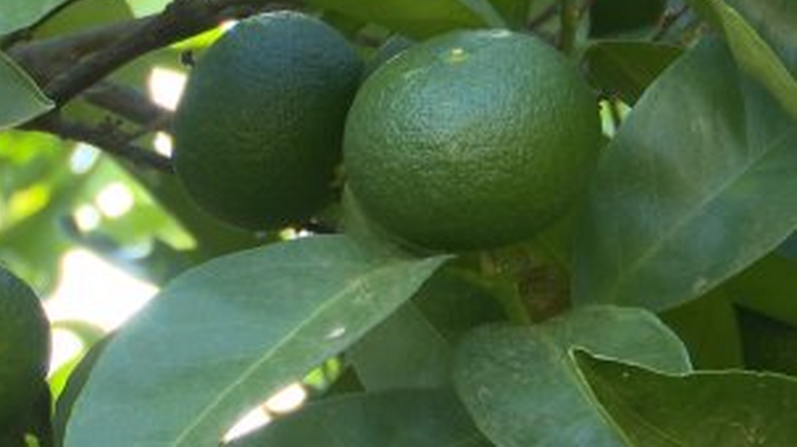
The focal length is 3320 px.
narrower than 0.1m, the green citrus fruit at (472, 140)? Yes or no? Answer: Yes
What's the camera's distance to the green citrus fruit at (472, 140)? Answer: 0.697m
